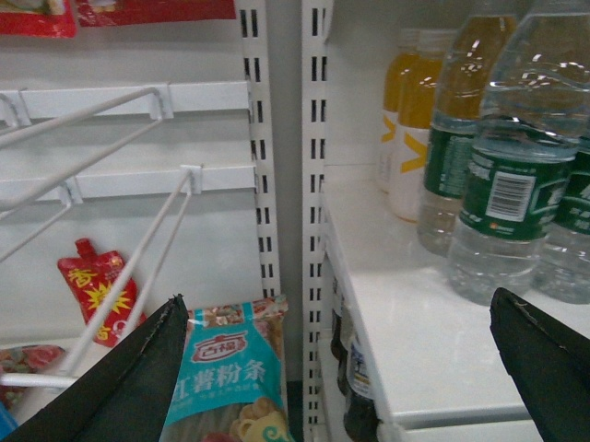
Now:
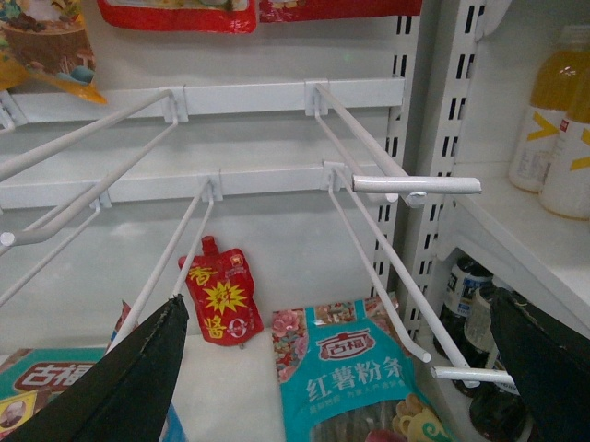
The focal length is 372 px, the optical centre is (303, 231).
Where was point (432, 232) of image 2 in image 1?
[315, 234]
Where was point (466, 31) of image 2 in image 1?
[314, 34]
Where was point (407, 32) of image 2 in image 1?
[254, 35]
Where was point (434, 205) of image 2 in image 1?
[313, 208]
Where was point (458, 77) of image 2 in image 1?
[314, 80]
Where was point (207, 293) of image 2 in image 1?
[89, 295]
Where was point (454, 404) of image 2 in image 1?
[333, 407]
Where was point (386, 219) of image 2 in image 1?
[267, 222]
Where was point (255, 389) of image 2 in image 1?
hidden
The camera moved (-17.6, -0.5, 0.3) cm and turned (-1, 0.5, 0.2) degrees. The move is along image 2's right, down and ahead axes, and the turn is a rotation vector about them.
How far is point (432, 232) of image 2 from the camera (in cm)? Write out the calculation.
Match in image 1: (315, 234)
Lens distortion: small
Corrected for the turn = (315, 234) rotated by (1, -0.5, -0.2) degrees = (312, 227)
Parallax in x = 312 − 432 = -120 px
Pixels from centre = 312 − 303 = 9 px
Depth = (focal length × move right − pixels from centre × move ahead) ÷ parallax = (372 × (-17.6) − 9 × 0.3) ÷ (-120) = (-6547.2 − 2.7) ÷ (-120) = -6549.9 ÷ (-120) = 54.6 cm
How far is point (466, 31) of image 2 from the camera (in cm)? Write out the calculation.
Match in image 1: (314, 34)
Lens distortion: small
Corrected for the turn = (314, 34) rotated by (1, -0.5, -0.2) degrees = (310, 26)
Parallax in x = 310 − 466 = -156 px
Pixels from centre = 310 − 303 = 7 px
Depth = (focal length × move right − pixels from centre × move ahead) ÷ parallax = (372 × (-17.6) − 7 × 0.3) ÷ (-156) = (-6547.2 − 2.1) ÷ (-156) = -6549.3 ÷ (-156) = 42.0 cm
